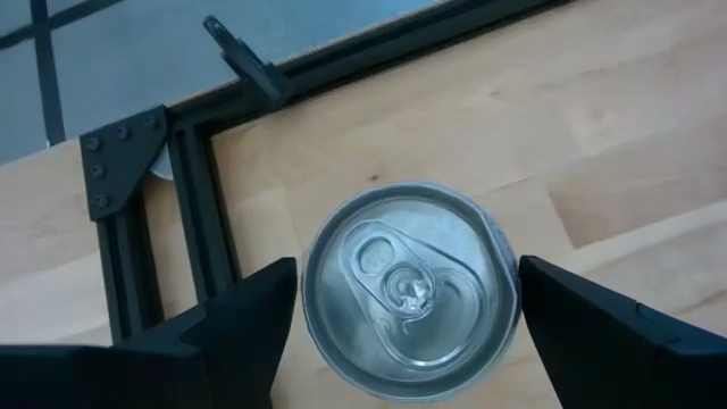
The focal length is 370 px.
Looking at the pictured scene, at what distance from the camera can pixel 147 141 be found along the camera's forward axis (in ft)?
0.80

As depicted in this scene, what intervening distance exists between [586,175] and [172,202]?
26.3 cm

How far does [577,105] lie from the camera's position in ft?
0.73

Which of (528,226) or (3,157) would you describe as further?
(3,157)

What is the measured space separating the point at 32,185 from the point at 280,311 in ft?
0.95

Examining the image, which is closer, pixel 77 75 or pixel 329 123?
pixel 329 123

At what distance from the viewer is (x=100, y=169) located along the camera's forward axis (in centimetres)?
24.5

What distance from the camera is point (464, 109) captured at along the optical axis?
233mm

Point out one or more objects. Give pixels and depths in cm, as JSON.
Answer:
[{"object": "silver lid", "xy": [407, 289], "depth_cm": 9.8}]

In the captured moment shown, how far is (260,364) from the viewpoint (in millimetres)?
81

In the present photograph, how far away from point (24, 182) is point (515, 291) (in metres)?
0.34

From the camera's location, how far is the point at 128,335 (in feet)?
0.72

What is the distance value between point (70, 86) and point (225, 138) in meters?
1.25

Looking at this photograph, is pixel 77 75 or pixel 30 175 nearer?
pixel 30 175

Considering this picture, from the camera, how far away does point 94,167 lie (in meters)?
0.25

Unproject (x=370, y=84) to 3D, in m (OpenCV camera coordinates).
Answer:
(0.003, -0.083, 0.245)

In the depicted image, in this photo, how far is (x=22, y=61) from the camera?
118.9 centimetres

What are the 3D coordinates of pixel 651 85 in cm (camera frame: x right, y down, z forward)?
(17.1, -7.4, 21.9)
